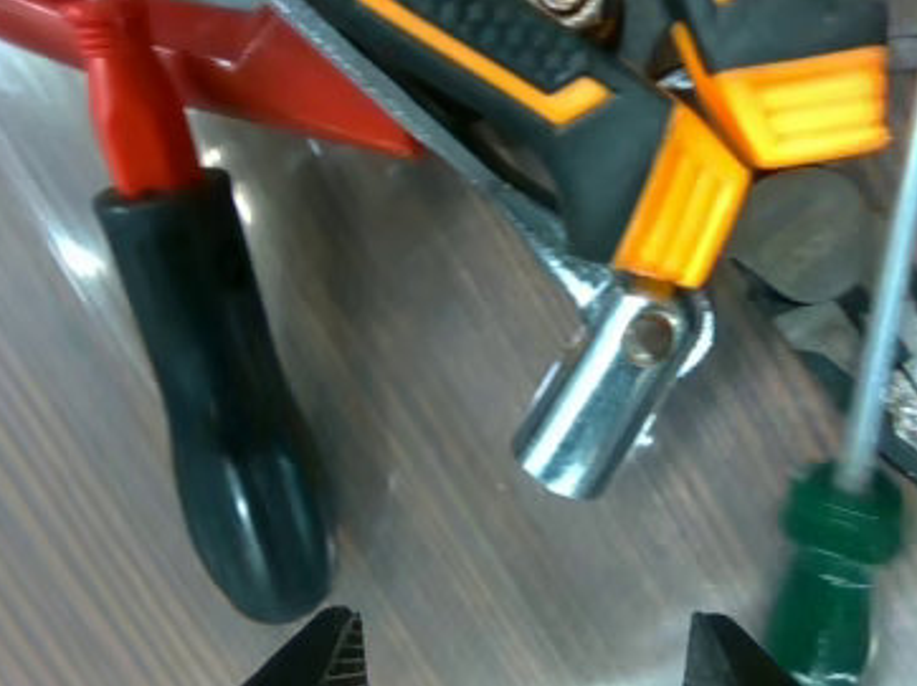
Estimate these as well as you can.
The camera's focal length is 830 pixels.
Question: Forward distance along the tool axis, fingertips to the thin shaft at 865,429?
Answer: 1.8 centimetres

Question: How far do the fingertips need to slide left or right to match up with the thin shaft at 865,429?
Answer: right: 4.3 centimetres

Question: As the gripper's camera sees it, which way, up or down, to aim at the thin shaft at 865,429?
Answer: up

